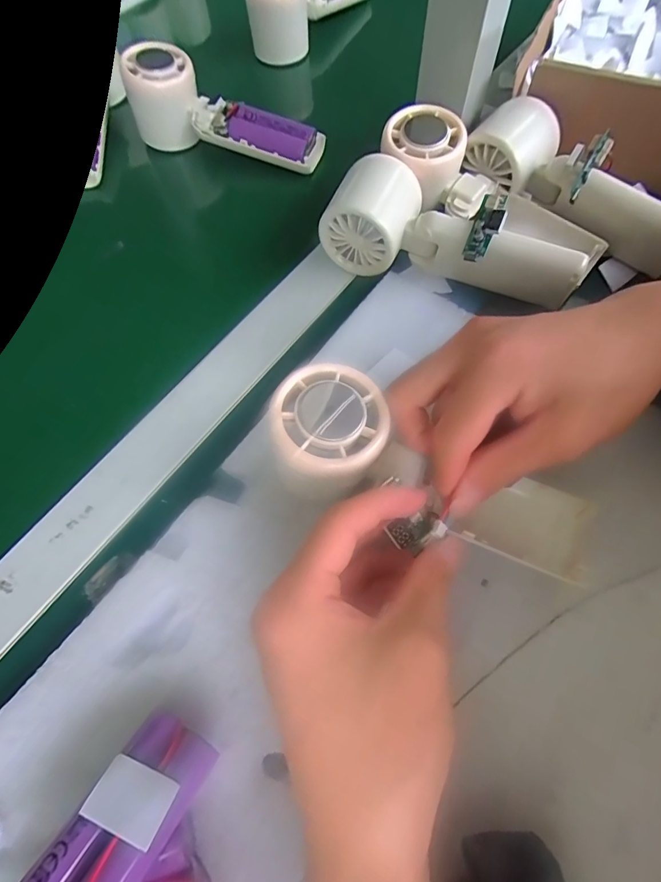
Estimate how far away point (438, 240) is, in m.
0.260
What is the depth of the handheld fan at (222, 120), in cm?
36.5
